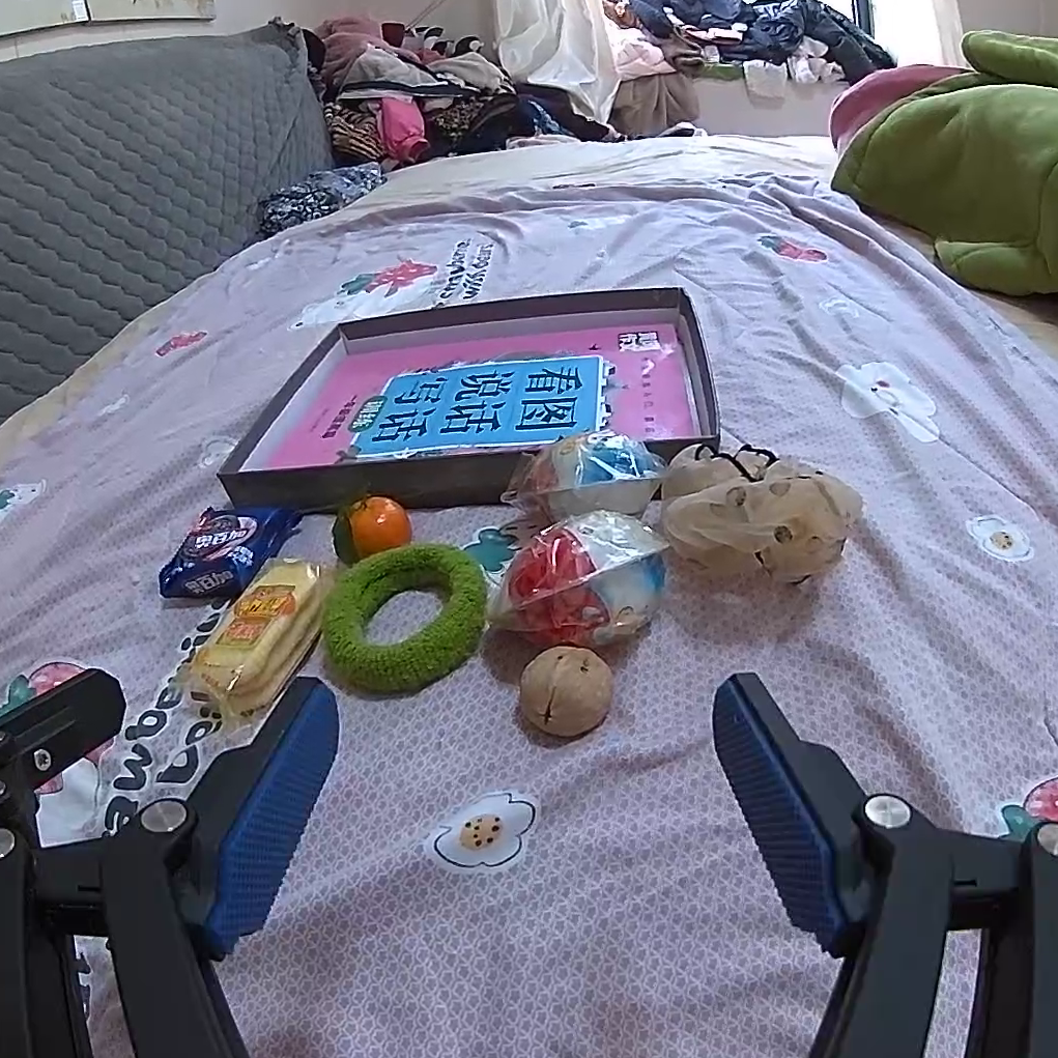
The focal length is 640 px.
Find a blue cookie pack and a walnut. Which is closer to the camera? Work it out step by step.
Blue cookie pack: at (226, 552), depth ≈ 31.3 cm
Walnut: at (565, 690), depth ≈ 21.0 cm
Compare the depths: 21.0 < 31.3
Closer: walnut
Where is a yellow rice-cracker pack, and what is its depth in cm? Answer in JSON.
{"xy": [262, 633], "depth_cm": 25.0}
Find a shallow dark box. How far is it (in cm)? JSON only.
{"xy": [423, 480], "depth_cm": 34.4}
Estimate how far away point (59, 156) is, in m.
0.70
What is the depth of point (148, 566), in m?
0.34
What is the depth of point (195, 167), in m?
1.04
